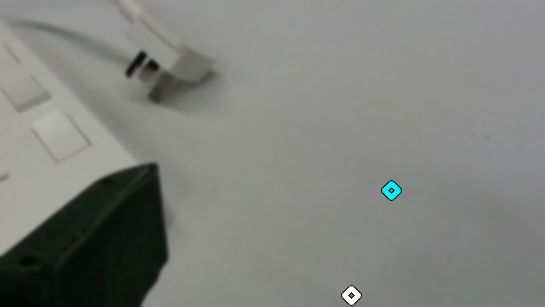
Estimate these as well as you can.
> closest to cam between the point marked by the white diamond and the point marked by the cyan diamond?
the point marked by the white diamond
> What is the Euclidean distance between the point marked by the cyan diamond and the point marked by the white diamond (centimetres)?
~4.8cm
